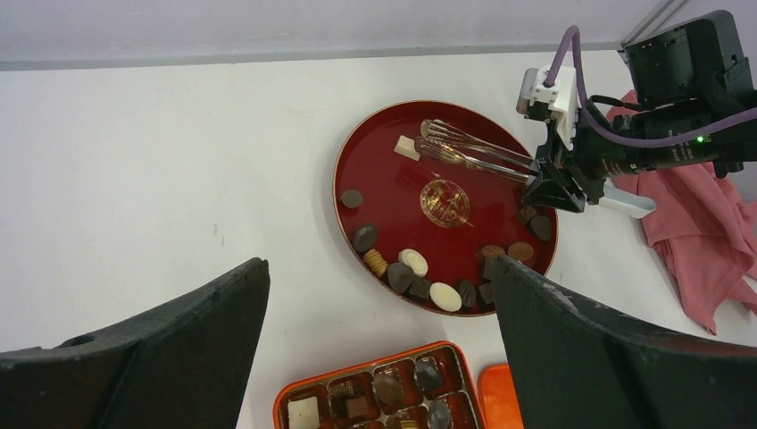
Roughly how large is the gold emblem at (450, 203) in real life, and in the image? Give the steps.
Real span ≈ 6.9 cm
Opposite edges: (420, 203), (470, 203)
Span in pixels = 470 − 420 = 50 px
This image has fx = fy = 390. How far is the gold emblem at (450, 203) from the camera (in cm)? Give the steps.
Depth = focal length × real span / span in pixels = 390 × 6.9 / 50 = 53.8 cm
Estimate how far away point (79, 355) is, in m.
0.060
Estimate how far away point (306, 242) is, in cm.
44.2
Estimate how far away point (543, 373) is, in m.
0.101
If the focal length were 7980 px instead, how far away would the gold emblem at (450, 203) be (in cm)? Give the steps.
Depth = focal length × real span / span in pixels = 7980 × 6.9 / 50 = 1101.2 cm
